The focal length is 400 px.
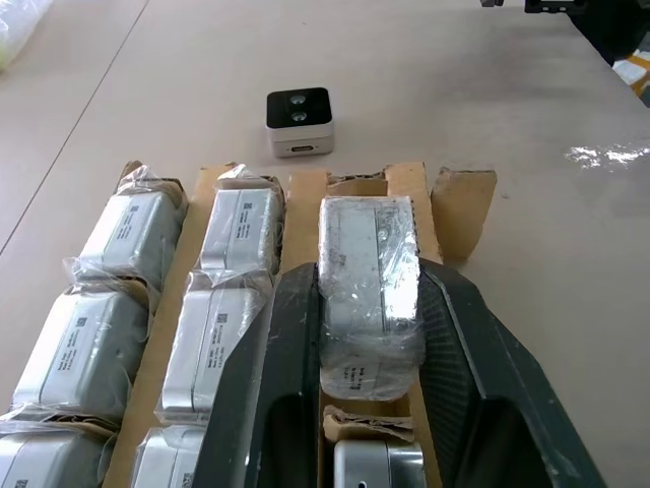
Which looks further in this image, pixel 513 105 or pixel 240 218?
pixel 513 105

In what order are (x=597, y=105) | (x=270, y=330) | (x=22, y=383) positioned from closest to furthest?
(x=270, y=330) → (x=22, y=383) → (x=597, y=105)

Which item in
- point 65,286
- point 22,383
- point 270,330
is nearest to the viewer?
point 270,330

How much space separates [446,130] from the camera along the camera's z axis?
0.249 metres

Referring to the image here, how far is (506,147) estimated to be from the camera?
237 millimetres

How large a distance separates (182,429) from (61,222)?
0.166 metres

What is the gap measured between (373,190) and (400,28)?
230 mm

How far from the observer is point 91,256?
5.78 inches

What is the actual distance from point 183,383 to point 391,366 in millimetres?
67

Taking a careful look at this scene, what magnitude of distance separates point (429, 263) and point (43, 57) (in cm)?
39.1

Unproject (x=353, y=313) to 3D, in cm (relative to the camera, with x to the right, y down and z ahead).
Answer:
(0.6, 1.3, 7.8)

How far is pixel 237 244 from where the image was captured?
0.144 meters

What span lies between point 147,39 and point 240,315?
12.58 inches

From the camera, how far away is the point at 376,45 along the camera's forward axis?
31.6cm

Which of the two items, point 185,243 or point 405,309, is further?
point 185,243

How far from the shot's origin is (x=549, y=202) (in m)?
0.208

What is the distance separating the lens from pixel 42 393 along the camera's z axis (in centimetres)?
11.5

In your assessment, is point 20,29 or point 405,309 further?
point 20,29

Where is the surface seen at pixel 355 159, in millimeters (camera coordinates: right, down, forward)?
(19, -52, 239)

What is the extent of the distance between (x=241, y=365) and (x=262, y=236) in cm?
8.7

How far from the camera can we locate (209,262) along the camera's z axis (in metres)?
0.140

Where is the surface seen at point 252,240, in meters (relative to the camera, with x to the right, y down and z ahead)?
(-0.026, -0.002, 0.145)

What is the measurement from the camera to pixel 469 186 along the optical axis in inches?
6.22
